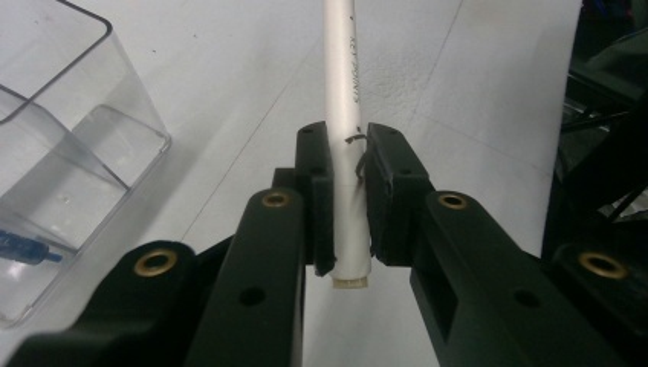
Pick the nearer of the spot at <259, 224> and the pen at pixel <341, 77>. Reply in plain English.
It's the spot at <259, 224>.

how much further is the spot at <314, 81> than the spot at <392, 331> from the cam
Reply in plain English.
It's 6.4 cm farther away.

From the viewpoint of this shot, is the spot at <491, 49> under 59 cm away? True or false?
true

